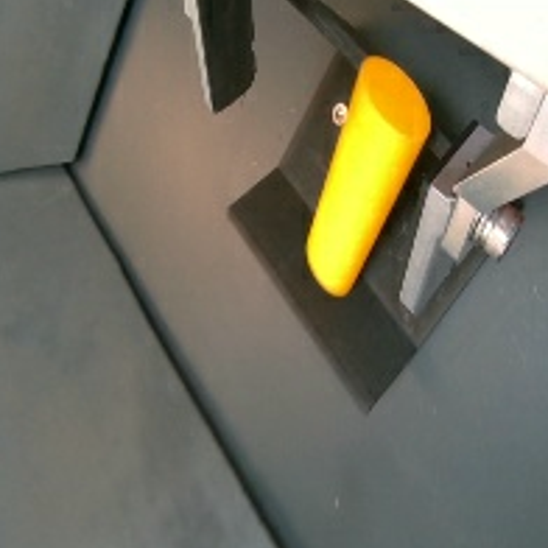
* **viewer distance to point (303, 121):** 26.2 centimeters
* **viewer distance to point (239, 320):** 31.4 centimeters
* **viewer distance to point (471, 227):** 10.3 centimeters
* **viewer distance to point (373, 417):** 26.3 centimeters
